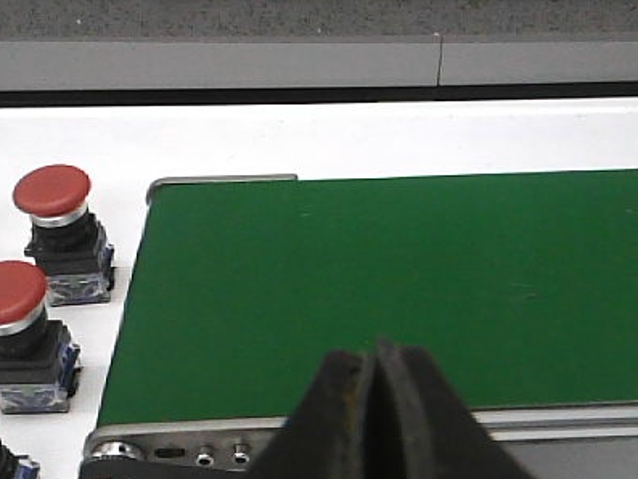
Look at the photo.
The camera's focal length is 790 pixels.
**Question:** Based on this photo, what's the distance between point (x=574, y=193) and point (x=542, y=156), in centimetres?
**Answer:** 14.3 cm

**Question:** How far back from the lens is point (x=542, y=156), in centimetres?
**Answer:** 54.1 cm

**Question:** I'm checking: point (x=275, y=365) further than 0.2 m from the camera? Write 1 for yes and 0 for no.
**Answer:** 1

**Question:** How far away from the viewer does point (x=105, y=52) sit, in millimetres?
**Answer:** 582 mm

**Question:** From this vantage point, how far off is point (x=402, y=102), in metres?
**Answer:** 0.601 m

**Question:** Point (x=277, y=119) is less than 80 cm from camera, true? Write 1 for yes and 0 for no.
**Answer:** 1

